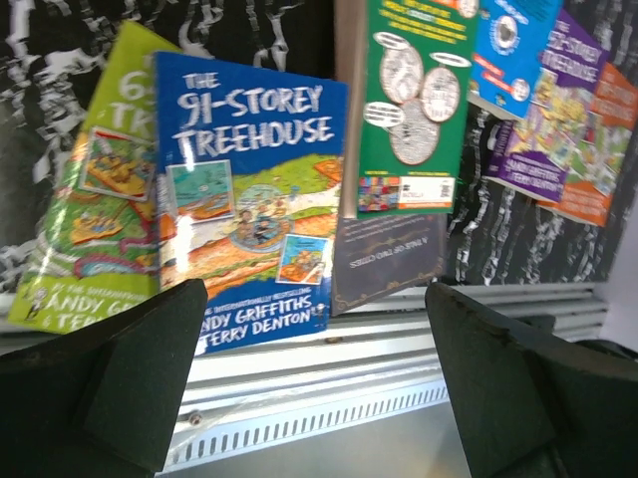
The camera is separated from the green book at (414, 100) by 321 millimeters.
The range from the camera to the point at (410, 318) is 464 millimeters.
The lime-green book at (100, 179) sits 239 millimeters from the camera.
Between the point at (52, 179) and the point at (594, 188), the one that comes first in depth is the point at (52, 179).
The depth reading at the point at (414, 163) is 338 millimeters.
